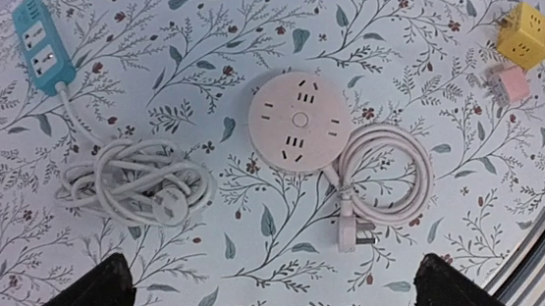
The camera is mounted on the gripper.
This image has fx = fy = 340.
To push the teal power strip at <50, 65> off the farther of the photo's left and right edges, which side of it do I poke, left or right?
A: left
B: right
A
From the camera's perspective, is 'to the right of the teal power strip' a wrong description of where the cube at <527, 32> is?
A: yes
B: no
B
